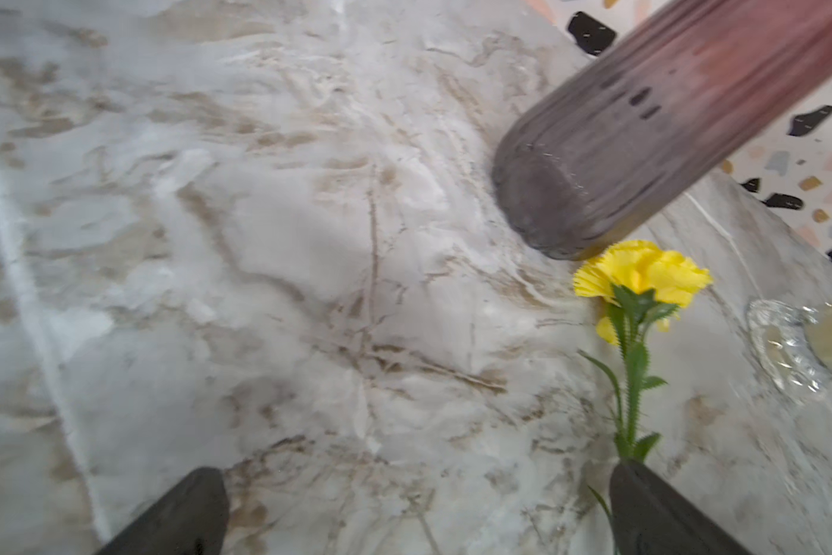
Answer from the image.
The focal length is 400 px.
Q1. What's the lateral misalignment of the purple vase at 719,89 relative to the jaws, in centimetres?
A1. 13.9 centimetres to the right.

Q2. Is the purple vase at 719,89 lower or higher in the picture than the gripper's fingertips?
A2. Higher.

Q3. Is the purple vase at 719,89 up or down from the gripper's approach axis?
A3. Up.

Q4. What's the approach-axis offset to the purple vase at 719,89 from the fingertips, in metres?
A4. Approx. 0.134 metres.

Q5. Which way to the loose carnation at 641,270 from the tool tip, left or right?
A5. Right.

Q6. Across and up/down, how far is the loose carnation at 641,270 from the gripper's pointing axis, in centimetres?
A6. 13.0 centimetres to the right, 2.4 centimetres down.

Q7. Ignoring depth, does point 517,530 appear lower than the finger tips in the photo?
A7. Yes.

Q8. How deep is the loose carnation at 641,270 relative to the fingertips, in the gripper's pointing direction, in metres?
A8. Approx. 0.141 metres.

